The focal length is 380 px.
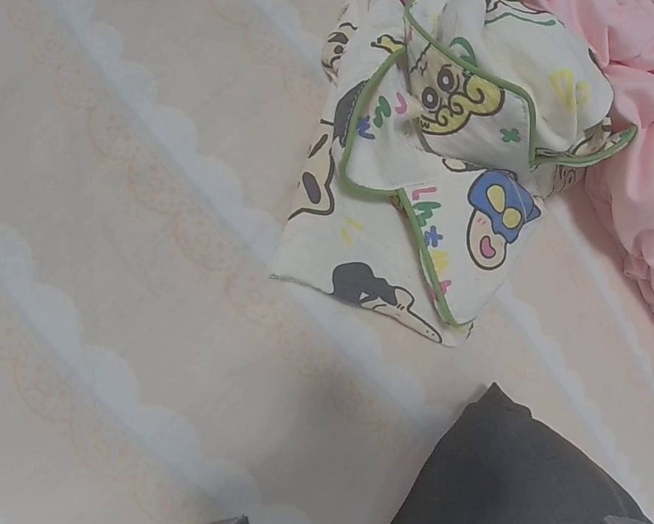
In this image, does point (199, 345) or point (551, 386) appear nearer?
point (199, 345)

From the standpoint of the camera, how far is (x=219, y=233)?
0.148 meters

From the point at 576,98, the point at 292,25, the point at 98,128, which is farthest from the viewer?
the point at 292,25

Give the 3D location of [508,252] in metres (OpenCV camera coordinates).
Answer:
(0.083, -0.007, 0.164)

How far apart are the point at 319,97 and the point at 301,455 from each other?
154mm

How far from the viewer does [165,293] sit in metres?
0.137

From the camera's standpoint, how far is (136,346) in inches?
5.08

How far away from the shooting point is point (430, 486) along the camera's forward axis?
0.431 feet

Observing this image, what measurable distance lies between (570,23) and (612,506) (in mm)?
268

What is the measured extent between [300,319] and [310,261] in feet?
0.074

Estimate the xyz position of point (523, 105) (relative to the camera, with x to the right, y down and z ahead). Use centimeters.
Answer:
(6.8, -6.0, 12.5)

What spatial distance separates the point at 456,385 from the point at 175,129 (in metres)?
0.164

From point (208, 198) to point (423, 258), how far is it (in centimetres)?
8.8

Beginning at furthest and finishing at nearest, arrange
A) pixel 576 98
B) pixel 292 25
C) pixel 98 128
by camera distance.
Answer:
pixel 292 25 > pixel 98 128 > pixel 576 98

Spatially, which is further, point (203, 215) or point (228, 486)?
point (203, 215)

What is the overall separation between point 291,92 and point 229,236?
7.2 centimetres

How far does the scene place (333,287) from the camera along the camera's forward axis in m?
0.149

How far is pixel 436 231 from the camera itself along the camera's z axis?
0.149 m

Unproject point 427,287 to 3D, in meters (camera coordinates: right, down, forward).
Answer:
(0.043, 0.010, 0.161)

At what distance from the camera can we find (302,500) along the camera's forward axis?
0.426ft

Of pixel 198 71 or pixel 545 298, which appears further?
pixel 545 298

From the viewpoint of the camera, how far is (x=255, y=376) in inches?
5.45

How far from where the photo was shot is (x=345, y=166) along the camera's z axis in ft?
0.457
